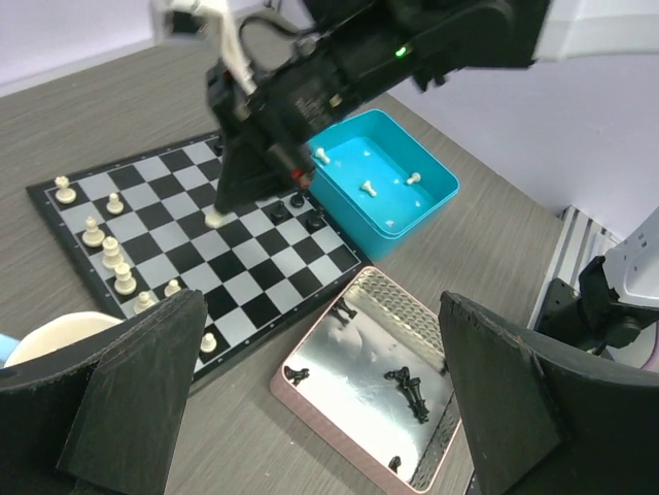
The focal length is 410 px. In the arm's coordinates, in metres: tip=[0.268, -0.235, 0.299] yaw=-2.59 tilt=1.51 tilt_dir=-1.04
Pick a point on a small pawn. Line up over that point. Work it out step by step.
Small pawn: at (65, 195)
Going straight down, the gripper lands at: (236, 445)
Offset right in the image ≈ -0.211 m
Offset up in the image ≈ 0.225 m
Image right, in the arm's axes = (cos(yaw), sin(yaw)) = (cos(-2.59), sin(-2.59)) = (-0.852, -0.524)
Image up, in the arm's axes = (-sin(yaw), cos(yaw)) = (0.524, -0.852)
Move = offset right × image right + offset up × image up = -0.211 × (-0.852, -0.524) + 0.225 × (0.524, -0.852) = (0.298, -0.081) m
New position = tip + move = (0.268, -0.235) + (0.298, -0.081) = (0.566, -0.316) m
Length of the move = √(0.298² + (-0.081)²) = 0.309 m
Lined up before the move (within 0.02 m)? 0.309 ≥ 0.02, so no
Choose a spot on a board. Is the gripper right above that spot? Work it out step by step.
Board: at (264, 270)
Going straight down, the gripper lands at: (236, 445)
Offset right in the image ≈ 0.006 m
Offset up in the image ≈ 0.178 m
Image right, in the arm's axes = (cos(yaw), sin(yaw)) = (cos(-2.59), sin(-2.59)) = (-0.852, -0.524)
Image up, in the arm's axes = (-sin(yaw), cos(yaw)) = (0.524, -0.852)
Move = offset right × image right + offset up × image up = 0.006 × (-0.852, -0.524) + 0.178 × (0.524, -0.852) = (0.088, -0.155) m
New position = tip + move = (0.268, -0.235) + (0.088, -0.155) = (0.356, -0.390) m
Length of the move = √(0.088² + (-0.155)²) = 0.178 m
Lined up (within 0.02 m)? 0.178 ≥ 0.02, so no
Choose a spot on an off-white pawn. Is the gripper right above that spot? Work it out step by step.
Off-white pawn: at (125, 284)
Going straight down, the gripper lands at: (236, 445)
Offset right in the image ≈ -0.127 m
Offset up in the image ≈ 0.130 m
Image right, in the arm's axes = (cos(yaw), sin(yaw)) = (cos(-2.59), sin(-2.59)) = (-0.852, -0.524)
Image up, in the arm's axes = (-sin(yaw), cos(yaw)) = (0.524, -0.852)
Move = offset right × image right + offset up × image up = -0.127 × (-0.852, -0.524) + 0.130 × (0.524, -0.852) = (0.176, -0.044) m
New position = tip + move = (0.268, -0.235) + (0.176, -0.044) = (0.444, -0.279) m
Length of the move = √(0.176² + (-0.044)²) = 0.181 m
Lined up (within 0.02 m)? 0.181 ≥ 0.02, so no
